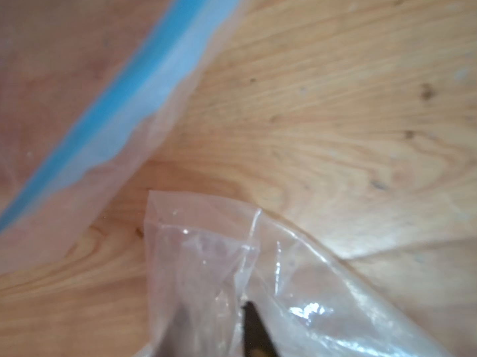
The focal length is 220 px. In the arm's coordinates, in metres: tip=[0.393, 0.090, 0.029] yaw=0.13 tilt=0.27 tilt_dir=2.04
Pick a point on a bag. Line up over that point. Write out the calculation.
Bag: pixel (4, 65)
Where the gripper would land: (216, 292)
Offset right in the picture: about -0.085 m
Offset up in the picture: about 0.096 m
Picture right, in the arm's axes = (cos(yaw), sin(yaw)) = (cos(0.13), sin(0.13)) = (0.992, 0.130)
Picture up, in the arm's axes = (-sin(yaw), cos(yaw)) = (-0.130, 0.992)
Move = offset right * picture right + offset up * picture up = -0.085 * (0.992, 0.130) + 0.096 * (-0.130, 0.992) = (-0.097, 0.084) m
Goal = tip + move = (0.393, 0.090) + (-0.097, 0.084) = (0.296, 0.174) m
Length of the move = sqrt((-0.097)^2 + 0.084^2) = 0.128 m
Lined up already (within 0.02 m)? 0.128 >= 0.02, so no
